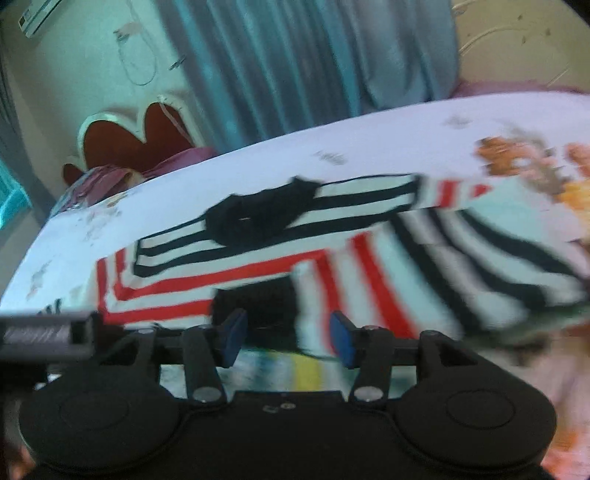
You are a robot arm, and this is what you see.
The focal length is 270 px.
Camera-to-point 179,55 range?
45.5 inches
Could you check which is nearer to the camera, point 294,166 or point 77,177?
point 294,166
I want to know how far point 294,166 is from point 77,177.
89.4 inches
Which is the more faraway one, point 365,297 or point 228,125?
point 228,125
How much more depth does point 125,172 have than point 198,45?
12.6 inches
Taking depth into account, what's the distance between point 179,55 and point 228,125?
21.2 inches
